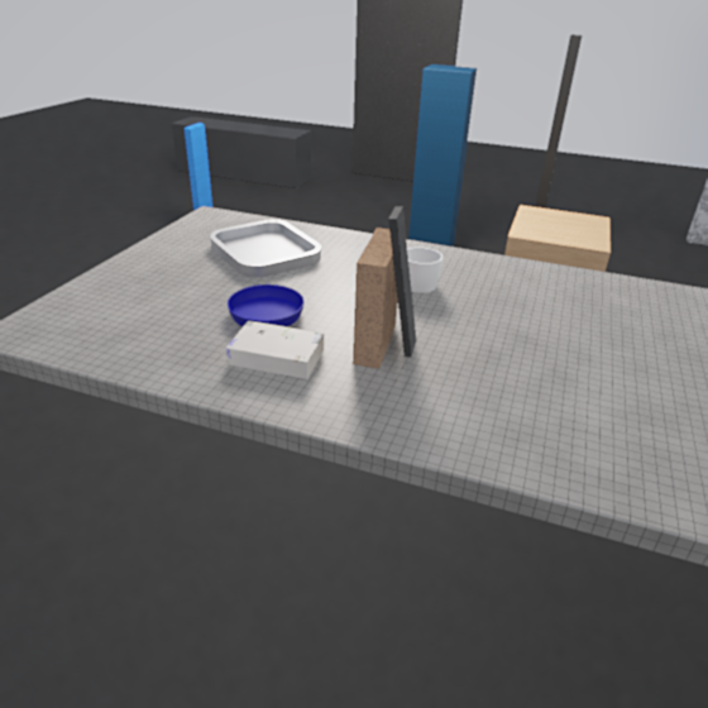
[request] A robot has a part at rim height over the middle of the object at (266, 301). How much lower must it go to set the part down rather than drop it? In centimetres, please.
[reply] 2
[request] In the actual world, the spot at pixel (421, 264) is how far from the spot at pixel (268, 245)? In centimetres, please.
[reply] 30
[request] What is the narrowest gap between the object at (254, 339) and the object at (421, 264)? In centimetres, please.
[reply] 21
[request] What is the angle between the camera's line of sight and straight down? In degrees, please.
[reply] 57
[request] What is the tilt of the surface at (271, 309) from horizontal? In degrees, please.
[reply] 0
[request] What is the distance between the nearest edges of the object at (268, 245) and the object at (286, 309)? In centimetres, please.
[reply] 6
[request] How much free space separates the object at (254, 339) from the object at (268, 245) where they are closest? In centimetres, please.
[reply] 18
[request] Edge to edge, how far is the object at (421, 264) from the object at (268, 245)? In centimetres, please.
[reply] 15
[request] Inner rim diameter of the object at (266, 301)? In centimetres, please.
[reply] 11
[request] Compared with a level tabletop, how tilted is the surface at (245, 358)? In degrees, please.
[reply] 89
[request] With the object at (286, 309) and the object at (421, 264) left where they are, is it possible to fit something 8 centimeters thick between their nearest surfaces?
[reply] yep
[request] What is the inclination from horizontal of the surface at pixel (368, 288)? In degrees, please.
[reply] 90
